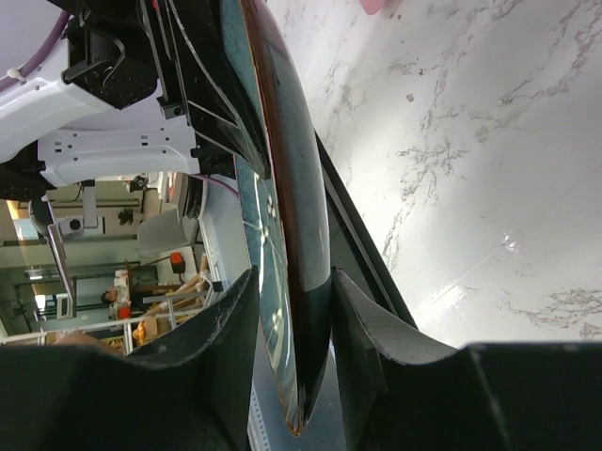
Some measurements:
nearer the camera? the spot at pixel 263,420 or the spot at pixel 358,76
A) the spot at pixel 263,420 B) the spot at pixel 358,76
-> B
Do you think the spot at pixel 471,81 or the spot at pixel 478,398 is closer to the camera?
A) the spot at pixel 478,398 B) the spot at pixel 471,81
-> A
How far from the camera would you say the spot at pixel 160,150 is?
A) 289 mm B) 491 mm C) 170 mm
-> B
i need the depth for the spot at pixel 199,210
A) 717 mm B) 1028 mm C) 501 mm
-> B
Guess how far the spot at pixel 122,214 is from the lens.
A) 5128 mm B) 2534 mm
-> A
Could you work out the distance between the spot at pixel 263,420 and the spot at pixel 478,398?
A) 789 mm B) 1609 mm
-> A
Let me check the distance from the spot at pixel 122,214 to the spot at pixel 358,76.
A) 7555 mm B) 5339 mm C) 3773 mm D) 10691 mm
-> B
